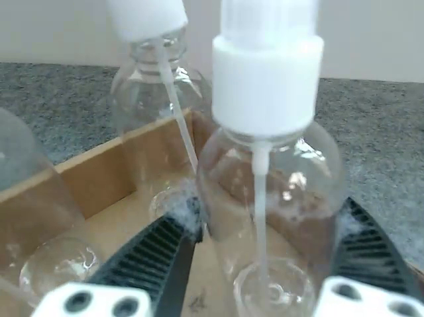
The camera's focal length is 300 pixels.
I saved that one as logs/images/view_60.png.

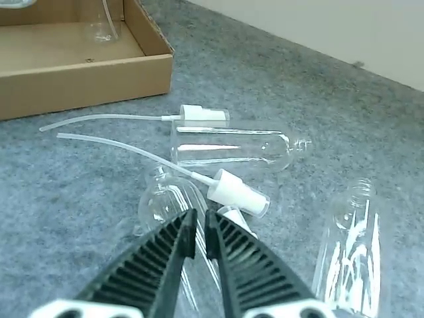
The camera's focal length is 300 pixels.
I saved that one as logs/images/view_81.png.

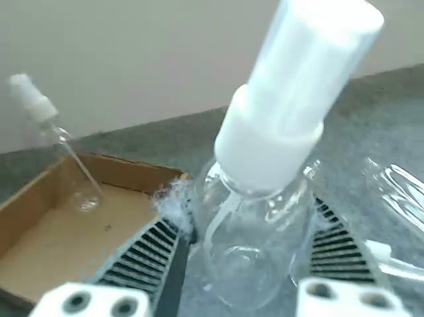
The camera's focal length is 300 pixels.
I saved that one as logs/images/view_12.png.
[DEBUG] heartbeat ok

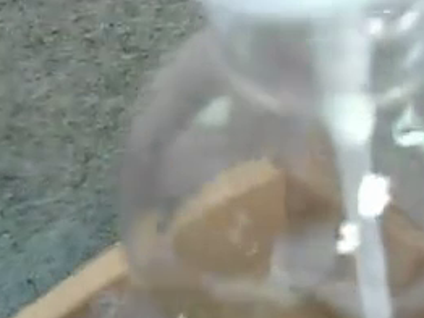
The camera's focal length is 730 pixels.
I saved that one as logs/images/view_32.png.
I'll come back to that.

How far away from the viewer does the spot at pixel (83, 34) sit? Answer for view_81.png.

~328mm

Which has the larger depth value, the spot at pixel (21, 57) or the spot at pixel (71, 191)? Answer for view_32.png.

the spot at pixel (21, 57)

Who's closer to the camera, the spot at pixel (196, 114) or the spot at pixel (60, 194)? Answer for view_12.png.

the spot at pixel (60, 194)

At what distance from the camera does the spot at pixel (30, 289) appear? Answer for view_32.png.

~170mm

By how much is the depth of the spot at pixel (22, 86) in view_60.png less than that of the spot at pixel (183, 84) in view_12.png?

185mm

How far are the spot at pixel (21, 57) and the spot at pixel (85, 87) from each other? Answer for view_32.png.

~26mm

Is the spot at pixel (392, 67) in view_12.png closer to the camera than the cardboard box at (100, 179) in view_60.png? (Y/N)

N

